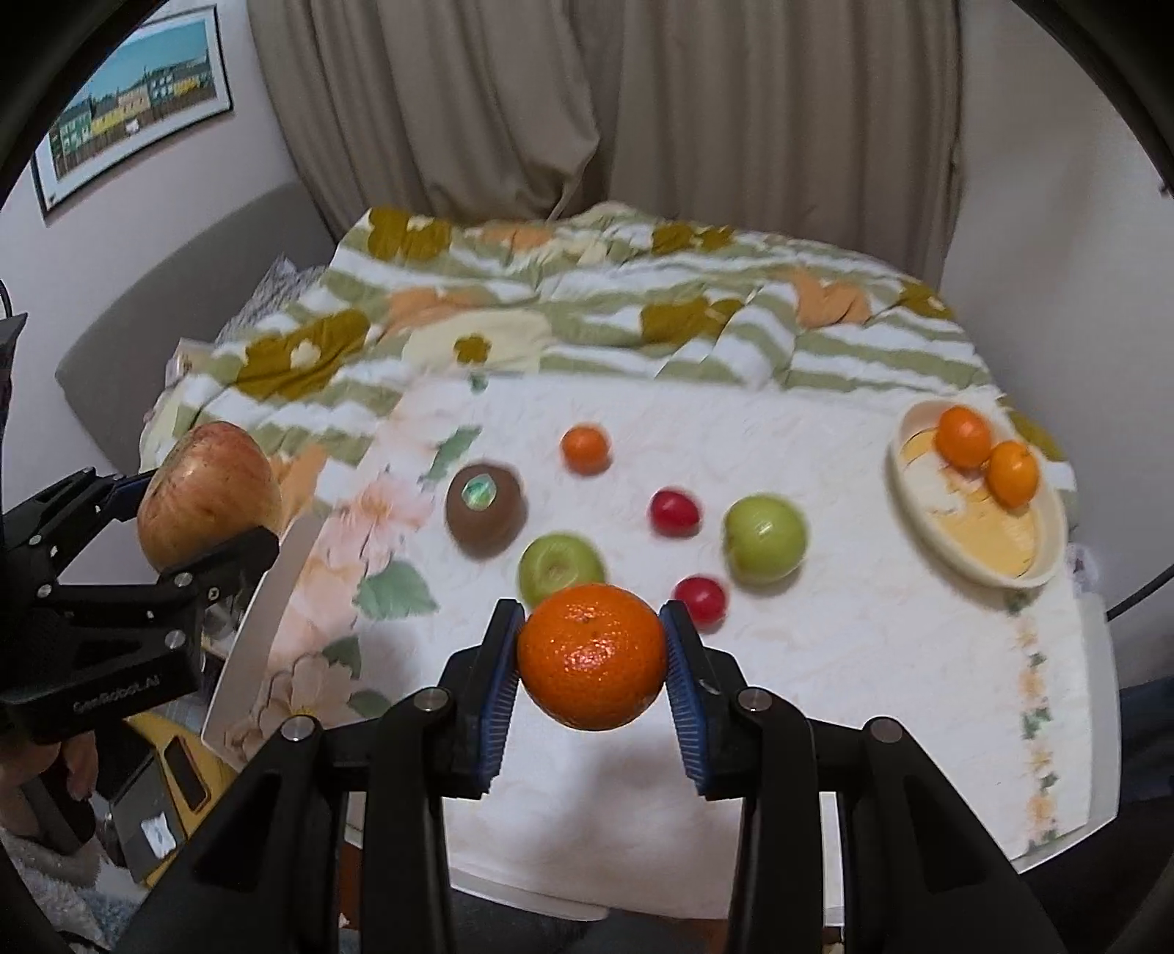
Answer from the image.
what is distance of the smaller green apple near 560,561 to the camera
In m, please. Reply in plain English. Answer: The smaller green apple near 560,561 has a depth from the camera of 0.246 m.
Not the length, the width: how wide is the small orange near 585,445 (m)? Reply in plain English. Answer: Width-wise, the small orange near 585,445 comes in at 0.035 m.
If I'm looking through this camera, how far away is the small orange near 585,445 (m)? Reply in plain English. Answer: The camera is separated from the small orange near 585,445 by 0.326 m.
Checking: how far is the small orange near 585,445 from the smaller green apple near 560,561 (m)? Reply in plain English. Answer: Taking depth into account, the small orange near 585,445 and the smaller green apple near 560,561 are 0.109 m apart.
